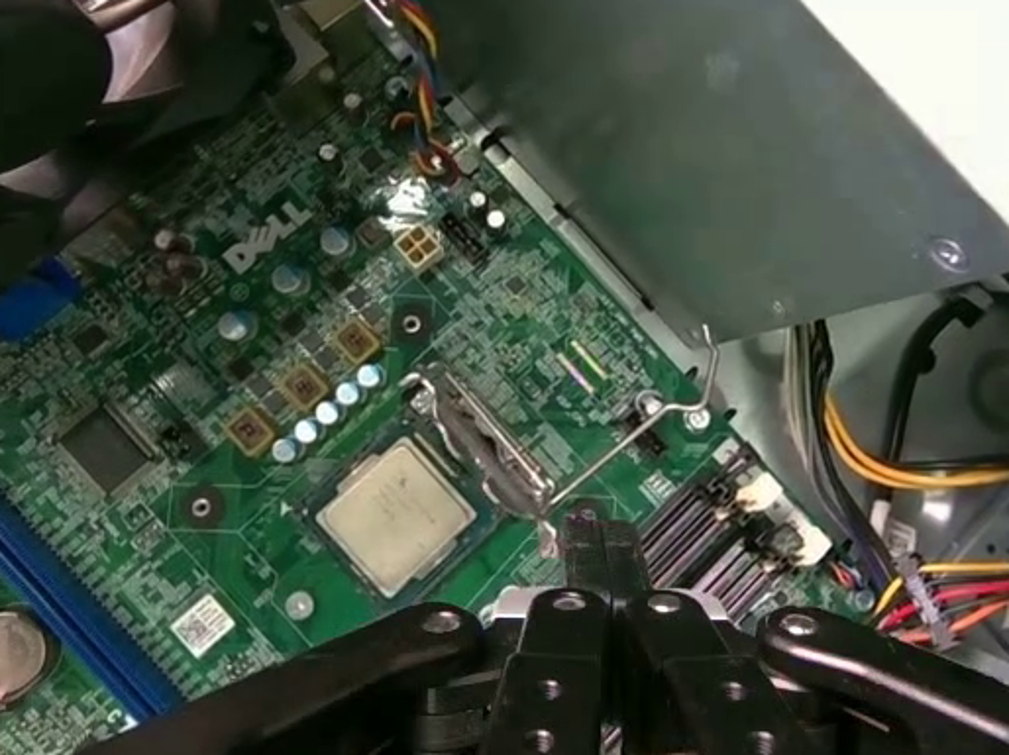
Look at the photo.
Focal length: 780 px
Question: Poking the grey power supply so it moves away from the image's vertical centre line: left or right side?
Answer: left

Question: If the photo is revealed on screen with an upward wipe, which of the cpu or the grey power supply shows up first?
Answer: the cpu

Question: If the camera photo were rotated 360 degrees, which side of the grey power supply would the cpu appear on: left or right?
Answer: left

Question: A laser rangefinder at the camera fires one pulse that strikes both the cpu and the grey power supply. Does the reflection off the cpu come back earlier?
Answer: no

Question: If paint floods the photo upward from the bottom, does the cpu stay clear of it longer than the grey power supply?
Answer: no

